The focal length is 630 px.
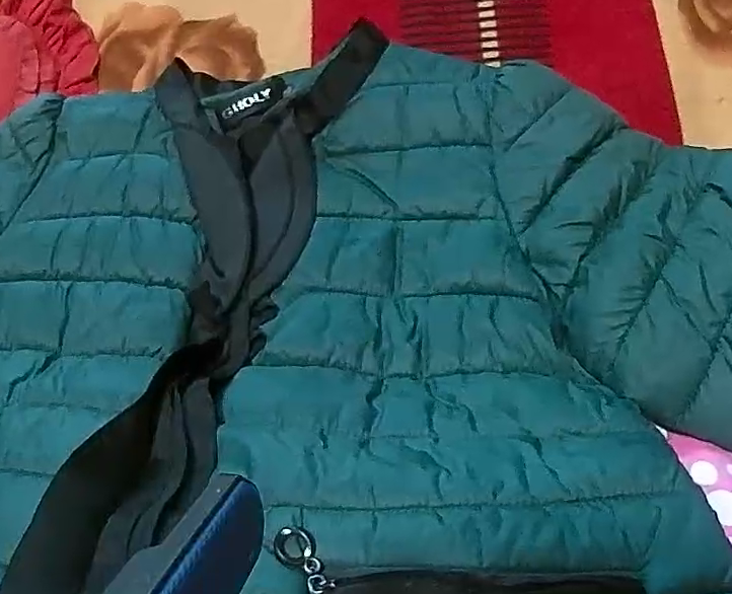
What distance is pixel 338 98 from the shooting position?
40.7 centimetres

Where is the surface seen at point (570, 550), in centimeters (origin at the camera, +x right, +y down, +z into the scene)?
(6.8, 8.9, 19.8)

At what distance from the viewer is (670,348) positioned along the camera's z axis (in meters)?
0.280

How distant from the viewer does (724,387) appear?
263 millimetres

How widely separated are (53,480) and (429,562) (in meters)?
0.153

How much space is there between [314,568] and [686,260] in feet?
0.782

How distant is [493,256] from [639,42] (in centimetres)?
23.2

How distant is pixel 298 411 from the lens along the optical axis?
27.9cm

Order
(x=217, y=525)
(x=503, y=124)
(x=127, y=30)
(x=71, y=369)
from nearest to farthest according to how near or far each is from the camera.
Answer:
(x=217, y=525)
(x=71, y=369)
(x=503, y=124)
(x=127, y=30)

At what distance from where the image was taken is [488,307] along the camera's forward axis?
0.328 metres

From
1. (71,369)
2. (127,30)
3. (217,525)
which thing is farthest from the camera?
(127,30)

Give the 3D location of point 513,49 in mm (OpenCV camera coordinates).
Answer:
(106, -190, 444)

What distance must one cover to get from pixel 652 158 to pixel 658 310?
123 mm

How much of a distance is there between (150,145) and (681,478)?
1.273ft

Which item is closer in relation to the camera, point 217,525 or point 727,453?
point 217,525

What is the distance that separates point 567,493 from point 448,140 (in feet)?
0.793

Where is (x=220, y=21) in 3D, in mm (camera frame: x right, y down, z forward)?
(-134, -229, 491)

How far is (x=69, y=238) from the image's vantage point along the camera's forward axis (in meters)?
0.382

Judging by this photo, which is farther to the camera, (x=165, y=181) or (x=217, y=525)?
(x=165, y=181)

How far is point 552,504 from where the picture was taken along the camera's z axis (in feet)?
0.713

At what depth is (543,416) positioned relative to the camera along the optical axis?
26.9cm

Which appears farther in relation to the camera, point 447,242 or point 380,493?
point 447,242

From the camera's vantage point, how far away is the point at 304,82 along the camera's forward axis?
0.419 metres
